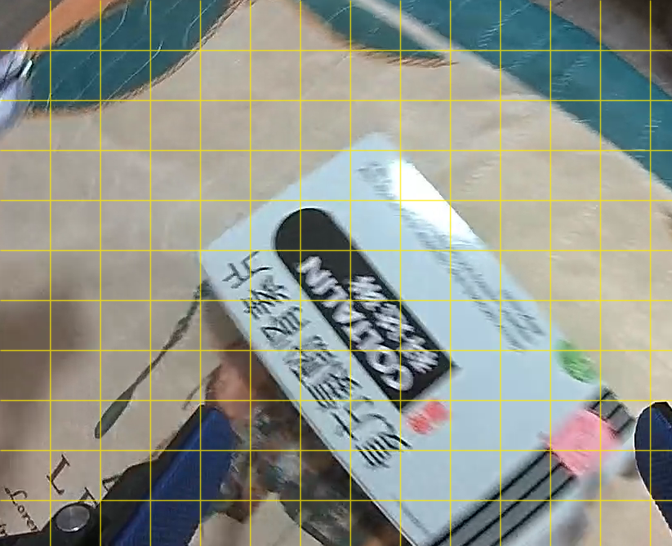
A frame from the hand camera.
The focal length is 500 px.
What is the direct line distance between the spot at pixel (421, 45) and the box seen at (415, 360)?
0.127 metres
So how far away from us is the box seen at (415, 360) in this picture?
0.130 metres
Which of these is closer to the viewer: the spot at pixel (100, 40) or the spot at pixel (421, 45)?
the spot at pixel (421, 45)
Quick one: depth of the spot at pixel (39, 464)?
0.154 metres
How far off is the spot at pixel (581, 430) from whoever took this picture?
0.122 metres
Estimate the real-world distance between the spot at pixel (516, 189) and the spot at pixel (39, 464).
0.201 metres
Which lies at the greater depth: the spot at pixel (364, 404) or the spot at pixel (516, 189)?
the spot at pixel (516, 189)
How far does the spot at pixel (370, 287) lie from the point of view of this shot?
0.138 metres
